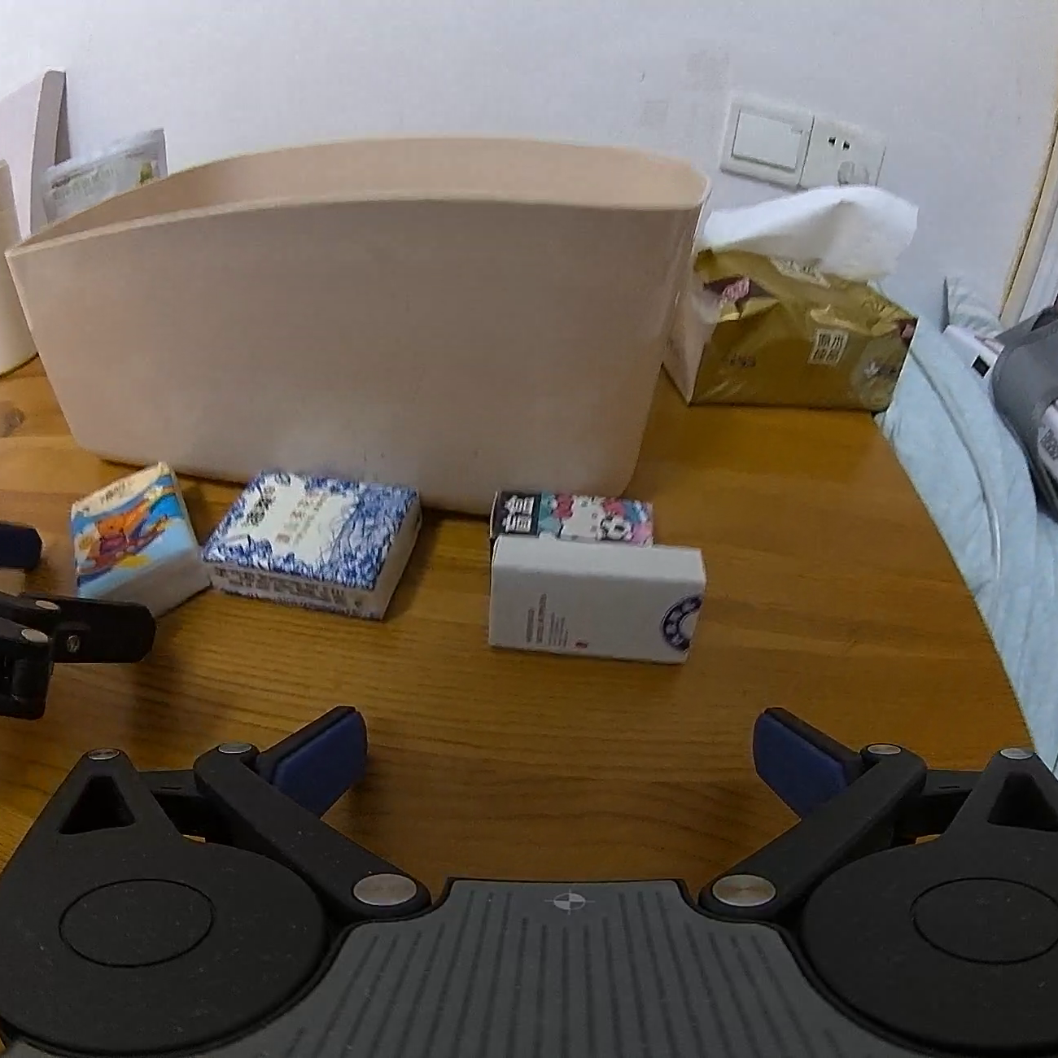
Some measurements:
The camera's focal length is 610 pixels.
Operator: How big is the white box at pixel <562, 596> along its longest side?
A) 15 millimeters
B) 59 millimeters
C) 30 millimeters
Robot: B)
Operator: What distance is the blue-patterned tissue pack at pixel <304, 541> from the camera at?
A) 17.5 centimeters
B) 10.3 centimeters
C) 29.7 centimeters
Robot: A)
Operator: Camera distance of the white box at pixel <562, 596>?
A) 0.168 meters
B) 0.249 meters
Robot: A)
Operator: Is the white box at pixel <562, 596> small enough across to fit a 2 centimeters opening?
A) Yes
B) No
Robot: B)
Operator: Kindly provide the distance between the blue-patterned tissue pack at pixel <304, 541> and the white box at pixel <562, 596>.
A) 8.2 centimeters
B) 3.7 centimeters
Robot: A)
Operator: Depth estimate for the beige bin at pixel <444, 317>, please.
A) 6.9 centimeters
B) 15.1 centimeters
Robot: B)
